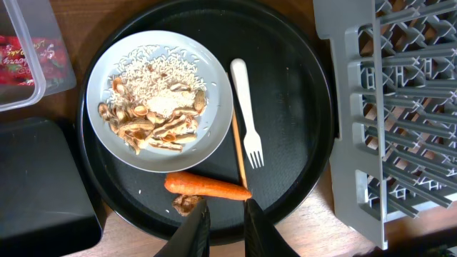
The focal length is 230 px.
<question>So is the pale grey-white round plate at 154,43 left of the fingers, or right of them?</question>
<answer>Left</answer>
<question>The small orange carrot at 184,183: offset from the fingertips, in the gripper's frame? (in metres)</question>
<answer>0.061 metres to the left, 0.136 metres down and 0.184 metres forward</answer>
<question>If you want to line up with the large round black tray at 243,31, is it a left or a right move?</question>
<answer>Right</answer>
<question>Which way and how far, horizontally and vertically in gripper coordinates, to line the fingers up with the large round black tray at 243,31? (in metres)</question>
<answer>0.020 metres to the right and 0.052 metres up</answer>
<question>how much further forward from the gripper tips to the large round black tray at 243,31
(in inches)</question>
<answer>10.8 inches</answer>
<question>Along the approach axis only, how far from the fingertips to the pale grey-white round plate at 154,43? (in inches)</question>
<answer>9.7 inches</answer>
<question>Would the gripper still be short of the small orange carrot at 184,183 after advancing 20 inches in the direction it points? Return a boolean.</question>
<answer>False</answer>
